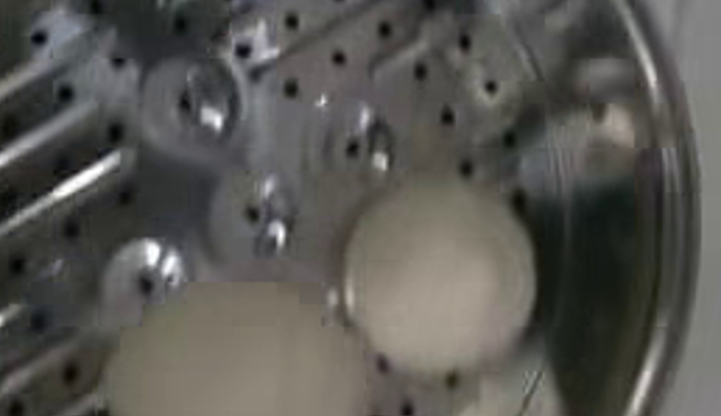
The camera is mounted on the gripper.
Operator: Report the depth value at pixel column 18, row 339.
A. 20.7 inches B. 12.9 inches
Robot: B. 12.9 inches
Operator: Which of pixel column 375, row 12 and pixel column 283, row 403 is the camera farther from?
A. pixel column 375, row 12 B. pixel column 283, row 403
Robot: A. pixel column 375, row 12
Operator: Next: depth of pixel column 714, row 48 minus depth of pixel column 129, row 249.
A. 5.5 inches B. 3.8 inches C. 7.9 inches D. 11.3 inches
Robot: D. 11.3 inches
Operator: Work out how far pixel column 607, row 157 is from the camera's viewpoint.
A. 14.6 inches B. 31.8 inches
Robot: A. 14.6 inches
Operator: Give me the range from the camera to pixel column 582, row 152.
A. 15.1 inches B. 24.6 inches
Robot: A. 15.1 inches
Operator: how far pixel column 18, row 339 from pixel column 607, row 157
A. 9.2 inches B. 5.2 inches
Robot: A. 9.2 inches
